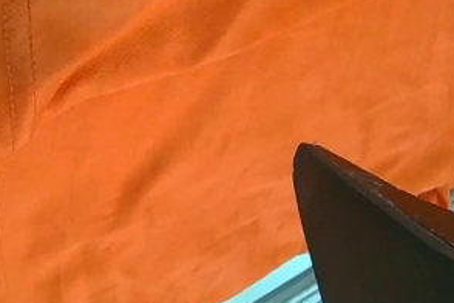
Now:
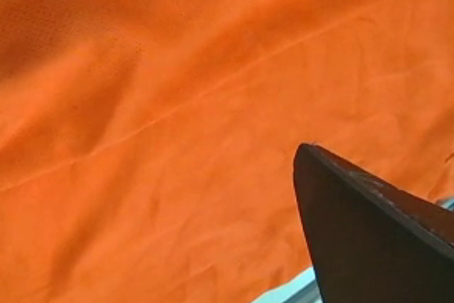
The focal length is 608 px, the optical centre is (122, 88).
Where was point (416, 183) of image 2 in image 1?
[447, 163]
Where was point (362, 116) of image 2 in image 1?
[420, 82]
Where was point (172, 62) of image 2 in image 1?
out of view
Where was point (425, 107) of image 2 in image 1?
out of view
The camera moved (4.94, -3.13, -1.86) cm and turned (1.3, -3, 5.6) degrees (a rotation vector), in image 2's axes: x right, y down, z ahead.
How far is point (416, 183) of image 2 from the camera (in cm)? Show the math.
Same point in image 1: (447, 163)
Lens distortion: small
With the camera's turn undone = (447, 163) rotated by (-1.3, 3, -5.6) degrees = (497, 145)
Disparity in x = 497 - 416 = 81 px
Pixels from centre = 497 - 122 = 375 px
Depth = (focal length * move right - pixels from centre * move ahead) / disparity = (608 * 4.94 - 375 * (-1.86)) / 81 = (3003.52 - (-697.5)) / 81 = 3701.02 / 81 = 45.7 cm
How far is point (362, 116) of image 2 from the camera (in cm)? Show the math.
Same point in image 1: (420, 82)
Lens distortion: small
With the camera's turn undone = (420, 82) rotated by (-1.3, 3, -5.6) degrees = (459, 64)
Disparity in x = 459 - 362 = 97 px
Pixels from centre = 459 - 122 = 337 px
Depth = (focal length * move right - pixels from centre * move ahead) / disparity = (608 * 4.94 - 337 * (-1.86)) / 97 = (3003.52 - (-626.82)) / 97 = 3630.34 / 97 = 37.4 cm
